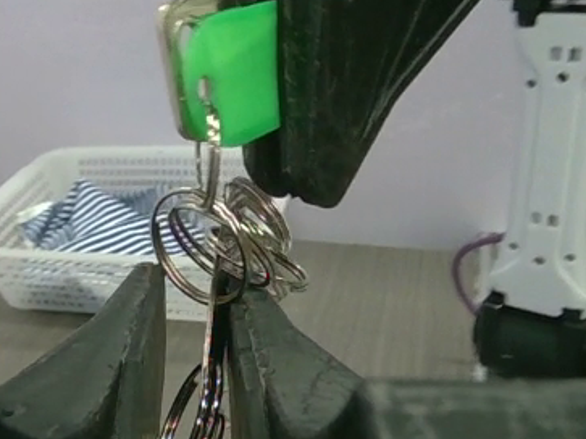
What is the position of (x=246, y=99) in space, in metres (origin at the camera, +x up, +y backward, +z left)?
(0.020, -0.114, 0.008)

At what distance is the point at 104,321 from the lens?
0.348ft

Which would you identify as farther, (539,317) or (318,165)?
(539,317)

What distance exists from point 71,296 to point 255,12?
2.180ft

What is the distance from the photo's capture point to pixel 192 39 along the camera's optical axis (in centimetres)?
10.5

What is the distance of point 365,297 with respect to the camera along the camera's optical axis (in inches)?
30.03

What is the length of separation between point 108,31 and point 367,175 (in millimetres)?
361

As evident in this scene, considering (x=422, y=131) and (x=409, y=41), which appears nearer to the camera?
(x=409, y=41)

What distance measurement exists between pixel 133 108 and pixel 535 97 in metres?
0.57

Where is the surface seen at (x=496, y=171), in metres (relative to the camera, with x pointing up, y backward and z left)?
(0.054, -0.815, -0.224)

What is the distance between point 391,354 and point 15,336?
0.39 metres

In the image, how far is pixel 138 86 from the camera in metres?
0.86

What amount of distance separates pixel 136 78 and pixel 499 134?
17.07 inches

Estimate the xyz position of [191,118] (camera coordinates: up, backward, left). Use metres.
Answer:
(0.016, -0.108, 0.016)

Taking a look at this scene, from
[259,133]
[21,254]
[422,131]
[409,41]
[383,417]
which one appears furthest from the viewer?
[422,131]

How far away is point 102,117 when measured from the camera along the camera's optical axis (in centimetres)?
89.7

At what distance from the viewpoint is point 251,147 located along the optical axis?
0.12m

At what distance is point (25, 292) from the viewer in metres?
0.74

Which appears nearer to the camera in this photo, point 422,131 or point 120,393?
point 120,393

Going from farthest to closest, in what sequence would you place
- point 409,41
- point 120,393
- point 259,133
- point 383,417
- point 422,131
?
1. point 422,131
2. point 409,41
3. point 259,133
4. point 120,393
5. point 383,417

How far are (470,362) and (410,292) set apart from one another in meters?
0.12

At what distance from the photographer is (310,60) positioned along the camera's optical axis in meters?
0.12

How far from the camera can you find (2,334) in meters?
0.73
